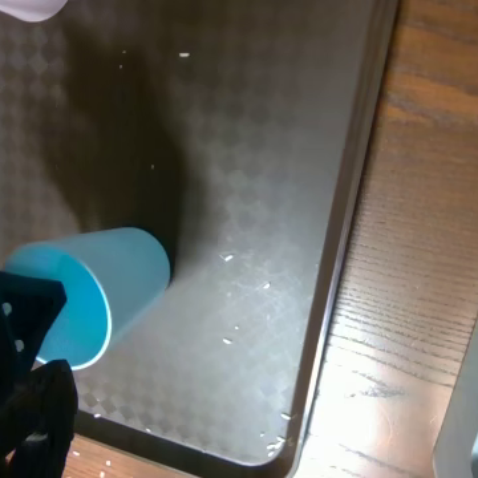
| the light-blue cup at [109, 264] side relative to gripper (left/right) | left |
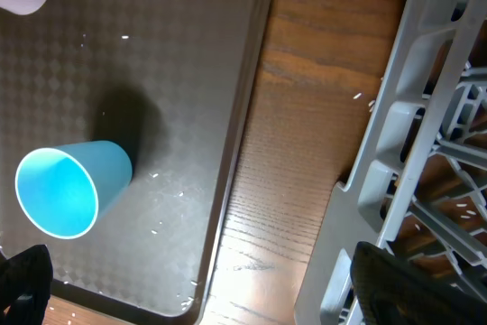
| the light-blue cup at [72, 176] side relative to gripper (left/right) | left |
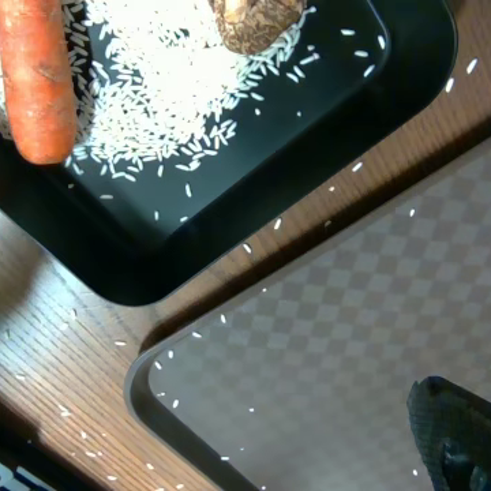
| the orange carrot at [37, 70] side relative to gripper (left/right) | left |
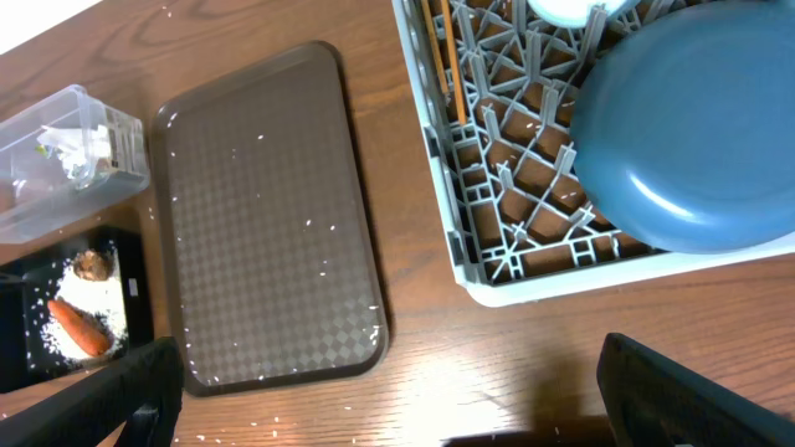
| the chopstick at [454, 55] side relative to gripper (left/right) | right |
